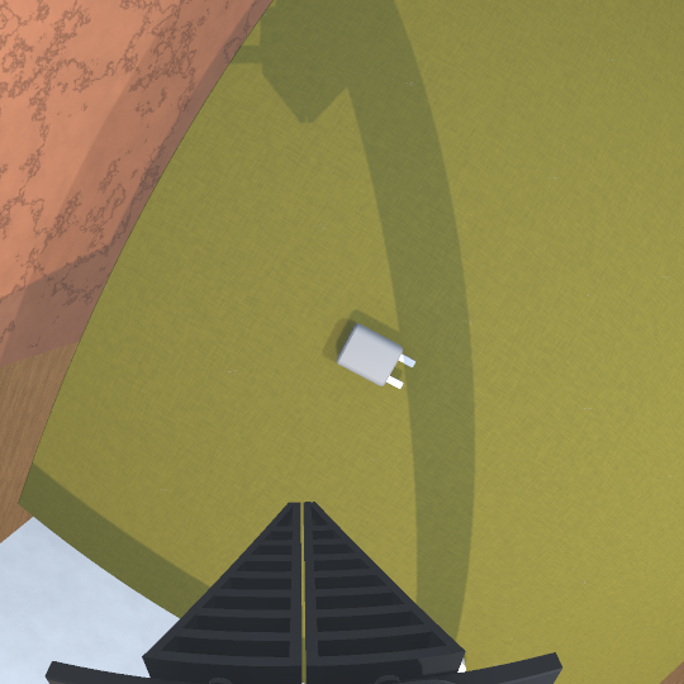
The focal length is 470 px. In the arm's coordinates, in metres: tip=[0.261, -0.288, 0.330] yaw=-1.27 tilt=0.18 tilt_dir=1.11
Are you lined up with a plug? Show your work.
Plug: at (373, 356)
Going straight down, the gripper lands at: (337, 356)
Error right in the picture ≈ 0.032 m
Error up in the picture ≈ 0.004 m
Picture right, in the arm's axes = (cos(yaw), sin(yaw)) = (cos(-1.27), sin(-1.27)) = (0.296, -0.955)
Picture up, in the arm's axes = (-sin(yaw), cos(yaw)) = (0.955, 0.296)
Move = error right × picture right + error up × picture up = 0.032 × (0.296, -0.955) + 0.004 × (0.955, 0.296) = (0.013, -0.029) m
Target = tip + move = (0.261, -0.288) + (0.013, -0.029) = (0.274, -0.317) m
Length of the move = √(0.013² + (-0.029)²) = 0.032 m
Lined up (within 0.02 m)? 0.032 ≥ 0.02, so no
